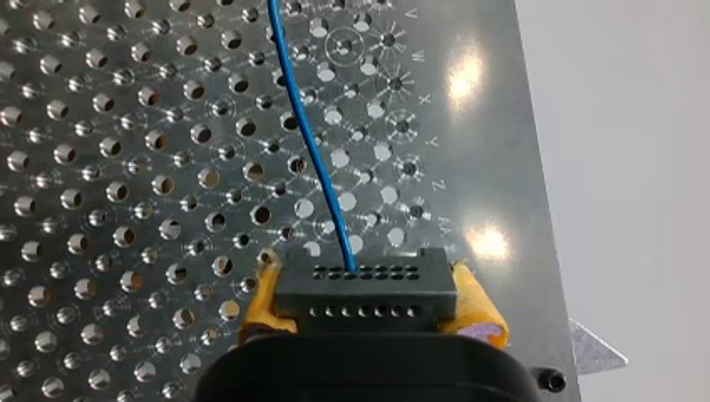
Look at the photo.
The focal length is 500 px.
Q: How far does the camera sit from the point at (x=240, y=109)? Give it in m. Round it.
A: roughly 0.23 m
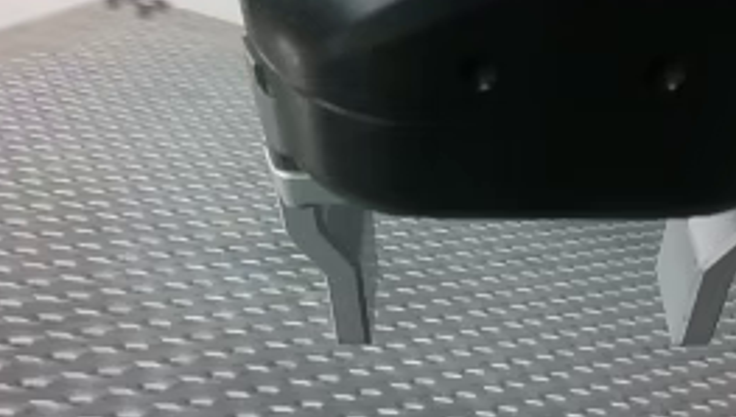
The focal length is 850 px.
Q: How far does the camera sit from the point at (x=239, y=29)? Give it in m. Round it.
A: roughly 0.81 m
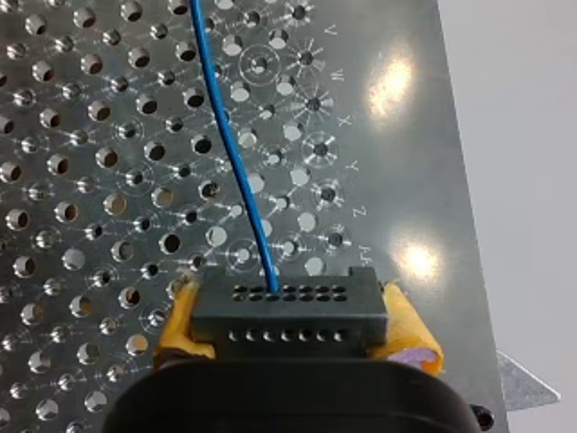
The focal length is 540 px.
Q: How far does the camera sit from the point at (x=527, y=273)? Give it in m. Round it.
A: roughly 0.25 m
